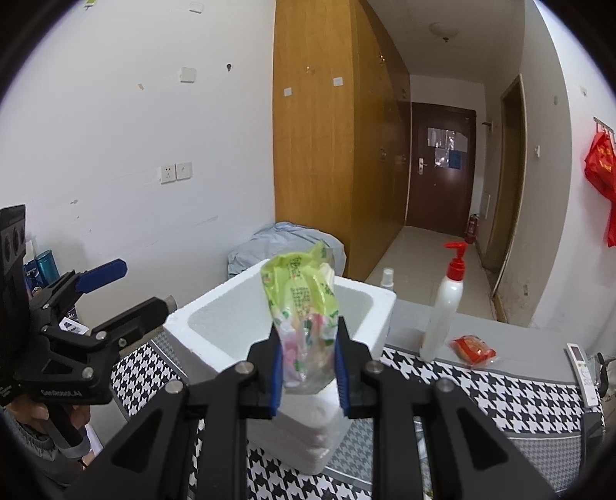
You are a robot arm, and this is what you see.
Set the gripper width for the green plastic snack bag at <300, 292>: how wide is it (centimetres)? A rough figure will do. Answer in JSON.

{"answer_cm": 3}

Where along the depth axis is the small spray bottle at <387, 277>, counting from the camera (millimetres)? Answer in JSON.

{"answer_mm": 367}

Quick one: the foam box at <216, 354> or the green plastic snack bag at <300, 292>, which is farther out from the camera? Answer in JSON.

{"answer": "foam box"}

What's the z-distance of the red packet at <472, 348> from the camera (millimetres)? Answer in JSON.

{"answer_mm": 320}

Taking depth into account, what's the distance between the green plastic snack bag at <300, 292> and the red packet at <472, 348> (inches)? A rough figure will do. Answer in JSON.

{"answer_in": 15}

